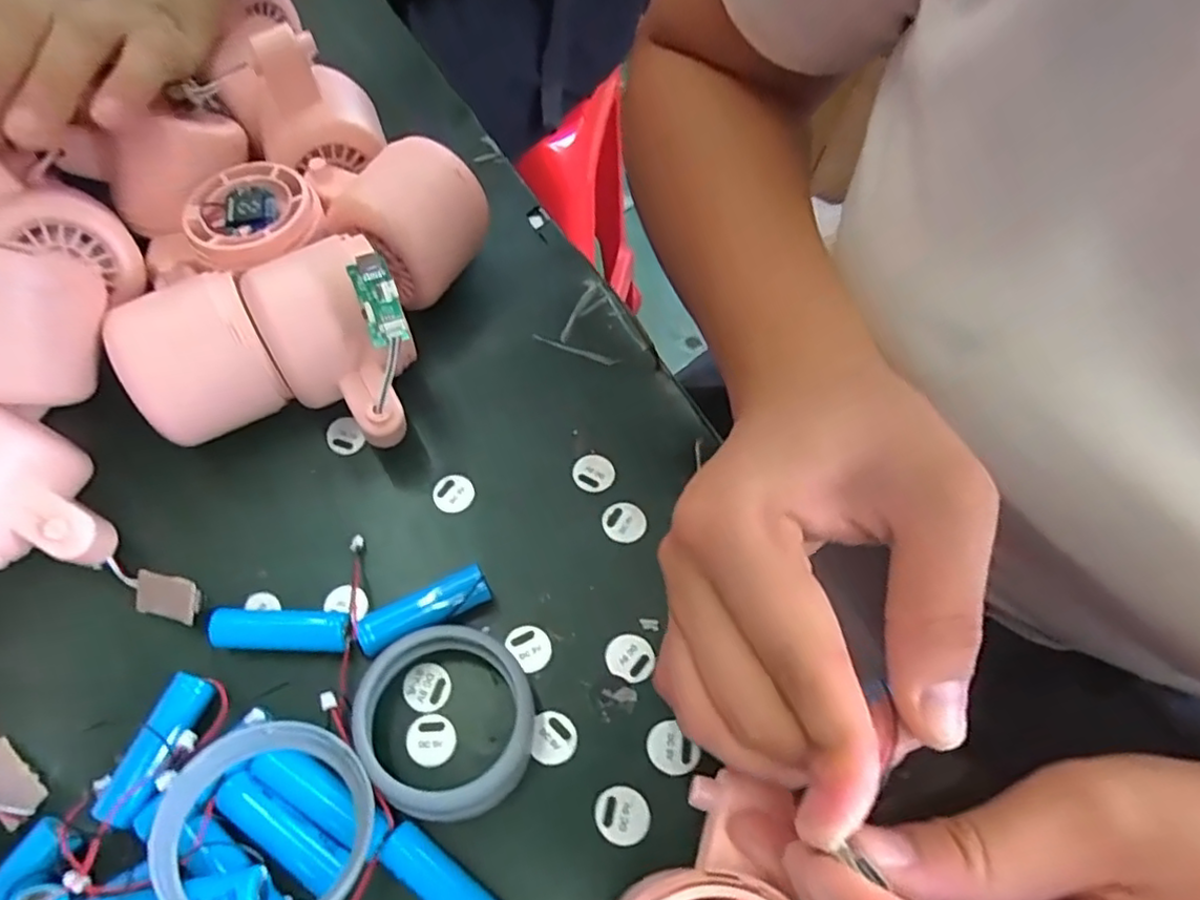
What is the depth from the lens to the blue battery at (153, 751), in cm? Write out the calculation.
Edges: (204, 678), (105, 825)
Actual size across the line of sight ≈ 6.0 cm
Apparent size = √((204 - 105)² + (825 - 678)²) = 177 px
Focal length ≈ 660 px
Distance from the camera = focal length × actual size / apparent size = 660 × 6.0 / 177 = 22.4 cm
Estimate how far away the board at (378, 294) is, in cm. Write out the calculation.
Edges: (363, 255), (393, 344)
Actual size across the line of sight ≈ 3.4 cm
Apparent size = √((393 - 363)² + (344 - 255)²) = 94 px
Distance from the camera = focal length × actual size / apparent size = 660 × 3.4 / 94 = 23.9 cm
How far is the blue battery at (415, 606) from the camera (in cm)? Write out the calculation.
Edges: (357, 642), (486, 580)
Actual size across the line of sight ≈ 5.2 cm
Apparent size = √((486 - 357)² + (642 - 580)²) = 143 px
Distance from the camera = focal length × actual size / apparent size = 660 × 5.2 / 143 = 24.0 cm
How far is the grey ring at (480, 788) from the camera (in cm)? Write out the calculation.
Edges: (443, 624), (443, 824)
Actual size across the line of sight ≈ 6.6 cm
Apparent size = 824 - 624 = 200 px
Distance from the camera = focal length × actual size / apparent size = 660 × 6.6 / 200 = 21.8 cm
